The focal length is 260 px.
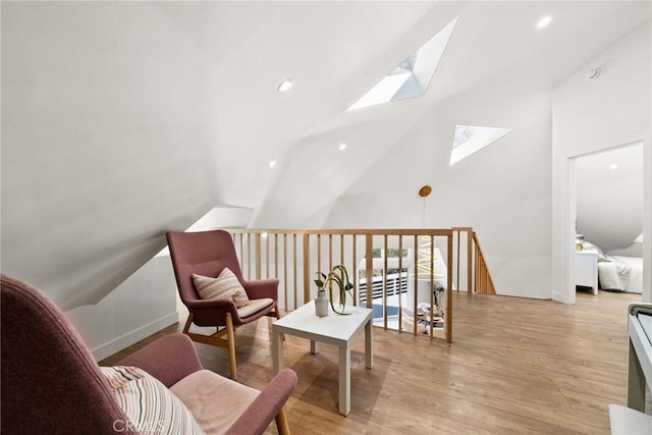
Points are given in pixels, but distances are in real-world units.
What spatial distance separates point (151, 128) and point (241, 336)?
190 cm

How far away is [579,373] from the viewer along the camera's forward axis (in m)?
1.84

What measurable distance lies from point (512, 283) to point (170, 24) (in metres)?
5.68

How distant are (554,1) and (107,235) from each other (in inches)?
150

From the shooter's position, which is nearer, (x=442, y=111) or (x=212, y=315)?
(x=212, y=315)

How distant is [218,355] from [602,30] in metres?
4.59

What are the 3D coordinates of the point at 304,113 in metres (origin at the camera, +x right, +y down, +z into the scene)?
(-0.22, -1.05, 2.65)

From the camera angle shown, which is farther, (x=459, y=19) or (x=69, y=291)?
(x=459, y=19)

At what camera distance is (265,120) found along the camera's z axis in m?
2.31

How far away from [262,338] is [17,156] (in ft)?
6.65

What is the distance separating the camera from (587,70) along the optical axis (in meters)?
2.94

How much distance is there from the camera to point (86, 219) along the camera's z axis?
151 cm

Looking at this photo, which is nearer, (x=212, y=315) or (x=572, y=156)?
(x=212, y=315)

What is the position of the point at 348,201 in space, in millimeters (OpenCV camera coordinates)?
(499, -355, 5707)

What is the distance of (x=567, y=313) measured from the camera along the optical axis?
9.61 feet

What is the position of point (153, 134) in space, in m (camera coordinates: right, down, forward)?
(-0.98, -0.47, 1.50)

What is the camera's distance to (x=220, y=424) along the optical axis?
0.96m

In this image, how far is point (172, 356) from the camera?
1.18m

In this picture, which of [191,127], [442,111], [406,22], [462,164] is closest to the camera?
[191,127]

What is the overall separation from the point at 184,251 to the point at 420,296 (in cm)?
581

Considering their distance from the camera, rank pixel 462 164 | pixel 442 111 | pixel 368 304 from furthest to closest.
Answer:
1. pixel 462 164
2. pixel 442 111
3. pixel 368 304

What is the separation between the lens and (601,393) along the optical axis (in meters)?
1.63

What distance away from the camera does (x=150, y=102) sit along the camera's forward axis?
1.36 metres
